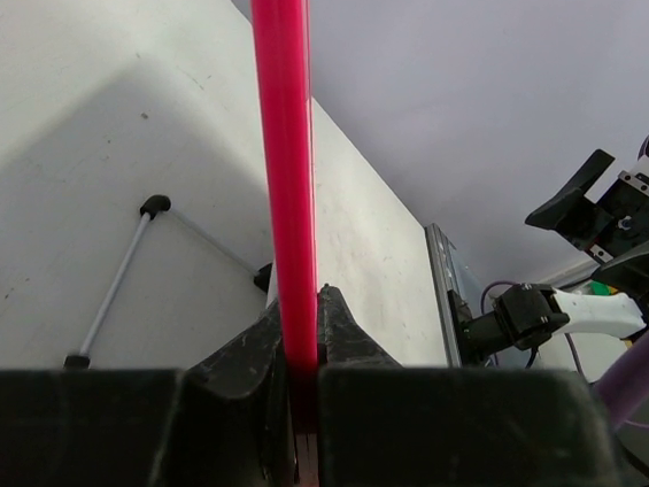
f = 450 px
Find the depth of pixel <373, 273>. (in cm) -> 56.9 centimetres
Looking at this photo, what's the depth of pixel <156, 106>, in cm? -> 37.9 centimetres
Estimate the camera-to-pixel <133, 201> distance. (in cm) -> 30.3 centimetres
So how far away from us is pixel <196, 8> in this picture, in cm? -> 54.5 centimetres
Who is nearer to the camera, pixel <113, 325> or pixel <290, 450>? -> Pixel <290, 450>
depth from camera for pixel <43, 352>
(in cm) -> 20.9 centimetres
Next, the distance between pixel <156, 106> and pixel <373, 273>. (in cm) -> 31.8 centimetres
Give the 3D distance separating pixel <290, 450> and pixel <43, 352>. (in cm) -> 16.8 centimetres
